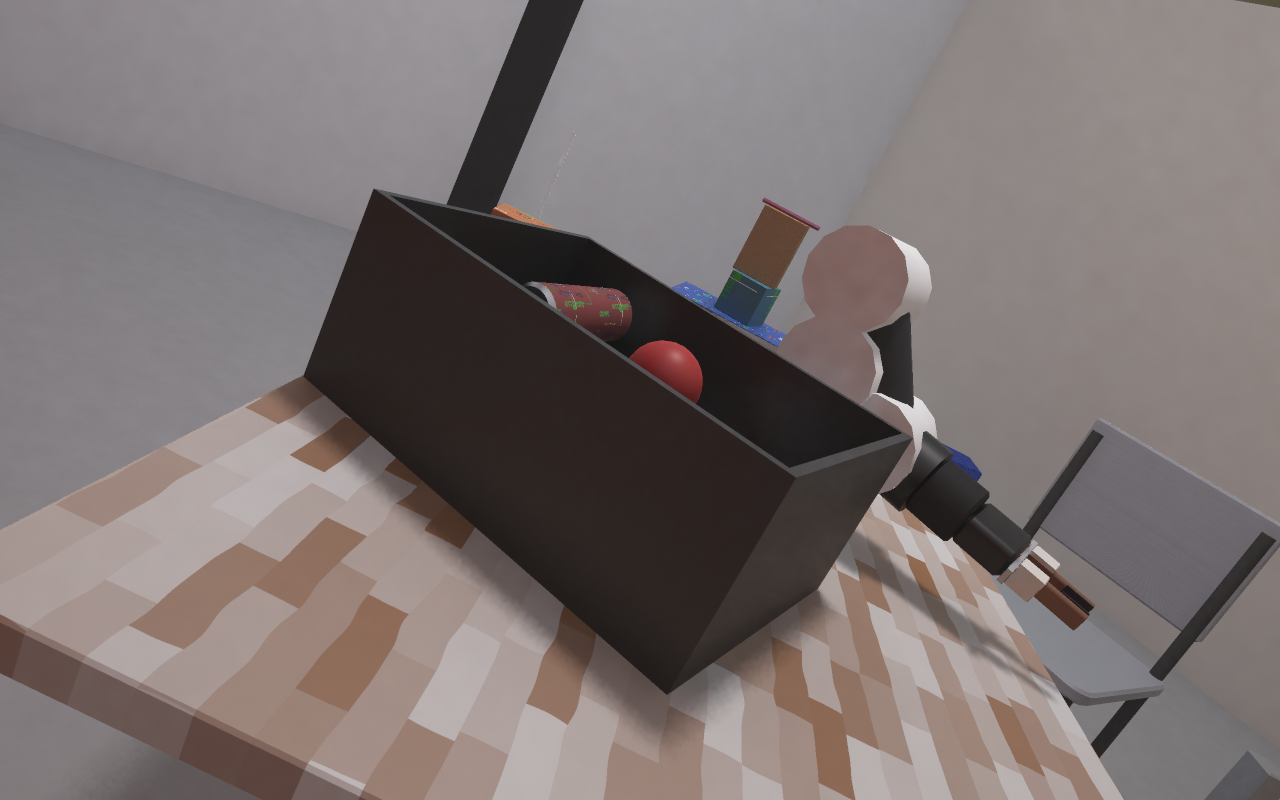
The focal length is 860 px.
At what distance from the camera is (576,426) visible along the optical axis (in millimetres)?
582

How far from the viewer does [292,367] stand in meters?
2.290

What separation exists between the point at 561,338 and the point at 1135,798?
2.460m

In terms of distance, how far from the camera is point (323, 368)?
0.706m

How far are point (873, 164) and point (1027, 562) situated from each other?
4559 mm

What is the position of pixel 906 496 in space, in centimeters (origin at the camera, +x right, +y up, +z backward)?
(27.4, -9.9, -88.6)

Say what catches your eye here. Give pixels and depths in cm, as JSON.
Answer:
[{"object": "box", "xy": [746, 299], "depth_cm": 110.8}]

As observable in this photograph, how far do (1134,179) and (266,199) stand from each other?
377.8 centimetres

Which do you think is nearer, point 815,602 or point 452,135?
point 815,602

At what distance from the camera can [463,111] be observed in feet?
12.042

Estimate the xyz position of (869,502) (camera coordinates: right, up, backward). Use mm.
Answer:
(205, -92, -771)

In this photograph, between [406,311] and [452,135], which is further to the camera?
[452,135]

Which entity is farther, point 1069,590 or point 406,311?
point 1069,590

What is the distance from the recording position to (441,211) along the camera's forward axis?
0.727m

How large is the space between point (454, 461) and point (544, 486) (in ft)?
0.273

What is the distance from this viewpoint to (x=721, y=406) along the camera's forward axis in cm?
84.8

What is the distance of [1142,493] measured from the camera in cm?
185.5

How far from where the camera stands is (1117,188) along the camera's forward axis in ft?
13.022
